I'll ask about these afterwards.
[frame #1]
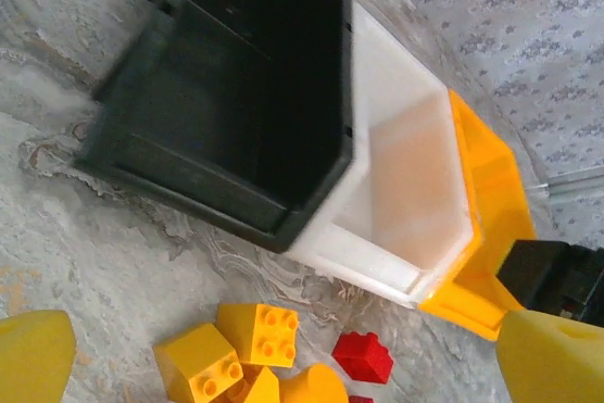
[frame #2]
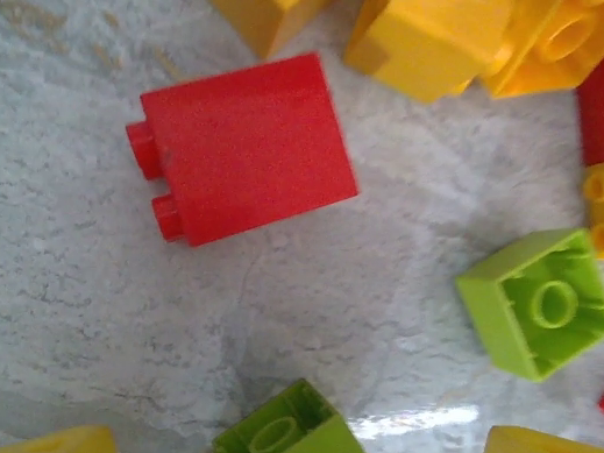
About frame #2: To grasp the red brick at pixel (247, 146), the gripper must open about 31 mm.
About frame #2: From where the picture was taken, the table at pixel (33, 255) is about 114 mm away.
